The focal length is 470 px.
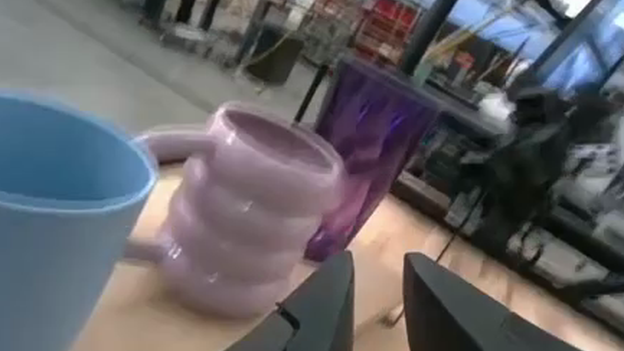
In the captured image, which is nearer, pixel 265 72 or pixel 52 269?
pixel 52 269

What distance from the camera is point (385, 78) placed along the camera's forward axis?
34.3 cm

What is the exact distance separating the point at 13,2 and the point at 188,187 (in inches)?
148.27

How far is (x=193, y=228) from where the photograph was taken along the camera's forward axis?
269mm

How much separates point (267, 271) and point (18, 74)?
2668 millimetres

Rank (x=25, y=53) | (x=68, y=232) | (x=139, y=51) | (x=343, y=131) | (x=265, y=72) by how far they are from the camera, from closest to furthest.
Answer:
(x=68, y=232) → (x=343, y=131) → (x=25, y=53) → (x=139, y=51) → (x=265, y=72)

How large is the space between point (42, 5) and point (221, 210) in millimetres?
3902

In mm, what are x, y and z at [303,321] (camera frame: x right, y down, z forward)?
(-1, 22, 69)

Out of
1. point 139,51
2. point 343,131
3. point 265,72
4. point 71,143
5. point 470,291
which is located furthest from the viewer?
point 265,72

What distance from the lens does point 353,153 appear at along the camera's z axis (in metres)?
0.35

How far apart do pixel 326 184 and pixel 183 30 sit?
416.0 centimetres

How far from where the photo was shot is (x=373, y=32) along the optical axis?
387.6cm

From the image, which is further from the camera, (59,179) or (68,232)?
(59,179)

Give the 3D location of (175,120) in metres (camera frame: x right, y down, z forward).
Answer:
(-0.780, -0.315, 2.727)

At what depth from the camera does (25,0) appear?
3365 mm

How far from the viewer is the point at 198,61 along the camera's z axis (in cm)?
391.8

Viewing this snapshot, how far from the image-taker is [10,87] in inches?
90.38

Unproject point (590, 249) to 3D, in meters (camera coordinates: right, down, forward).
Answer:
(0.453, 0.121, 0.729)

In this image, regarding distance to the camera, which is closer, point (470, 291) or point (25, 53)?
point (470, 291)

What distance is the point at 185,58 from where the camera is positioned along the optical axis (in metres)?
3.84

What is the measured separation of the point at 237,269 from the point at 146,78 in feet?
10.12

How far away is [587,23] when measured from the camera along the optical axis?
2.880 ft

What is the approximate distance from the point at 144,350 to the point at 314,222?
11.4cm
